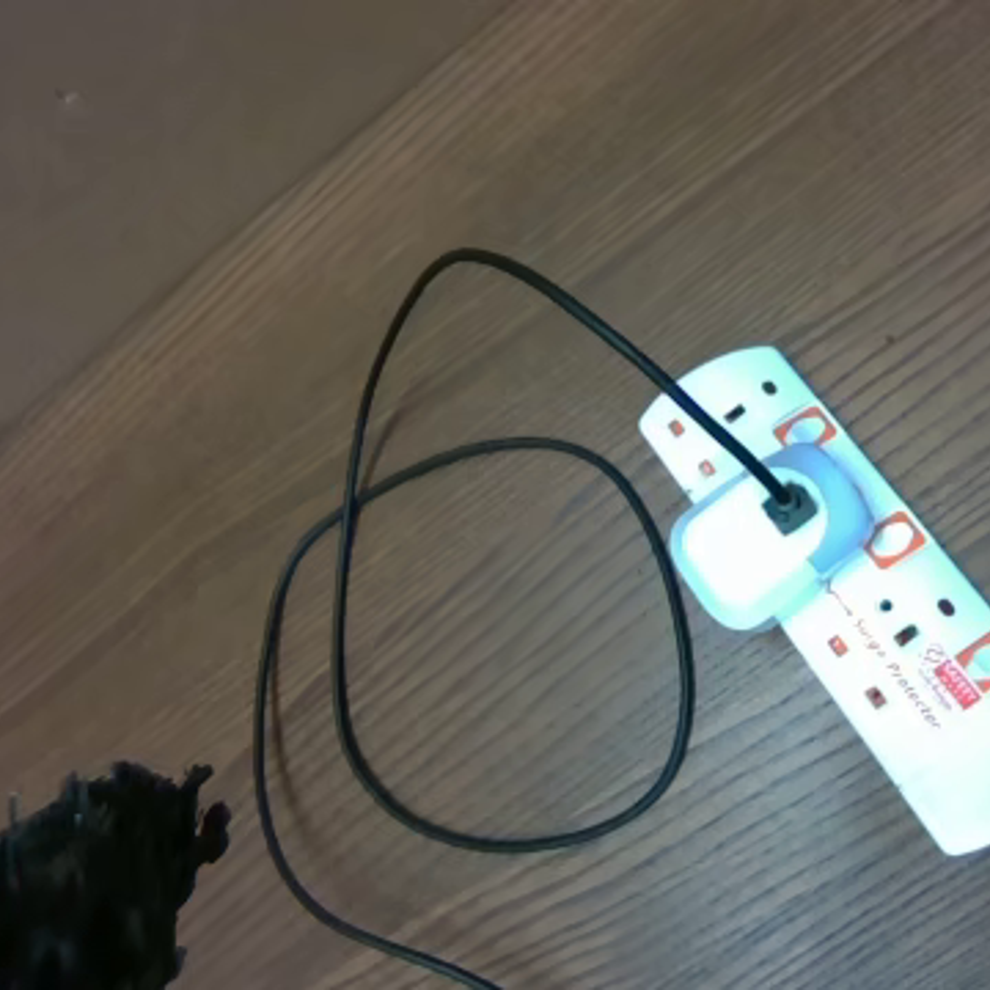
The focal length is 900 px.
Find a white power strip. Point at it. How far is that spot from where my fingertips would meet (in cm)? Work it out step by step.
Where the fingertips would meet: pixel (628, 818), depth ≈ 9.5 cm
White power strip: pixel (947, 697), depth ≈ 31.1 cm
Forward = object depth - fingertip depth = 31.1 - 9.5 = 21.6 cm
Right of the fingertips ≈ 11.1 cm
Down from the fingertips ≈ 3.7 cm
Total distance = sqrt(forward^2 + right^2 + down^2) = sqrt(21.6^2 + 11.1^2 + 3.7^2) = 24.6 cm
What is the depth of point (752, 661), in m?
0.361
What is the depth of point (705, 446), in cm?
36.0
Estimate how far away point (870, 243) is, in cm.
38.2
